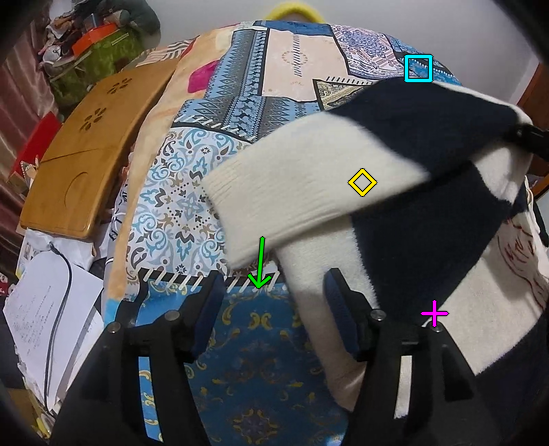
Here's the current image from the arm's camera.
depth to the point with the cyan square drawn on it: 34.0 centimeters
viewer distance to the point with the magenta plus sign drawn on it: 8.9 centimeters
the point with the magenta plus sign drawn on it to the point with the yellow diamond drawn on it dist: 9.1 centimeters
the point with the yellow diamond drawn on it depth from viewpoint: 11.3 centimeters
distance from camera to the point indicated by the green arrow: 12.9 centimeters
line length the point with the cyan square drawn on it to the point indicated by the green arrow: 61.8 centimeters
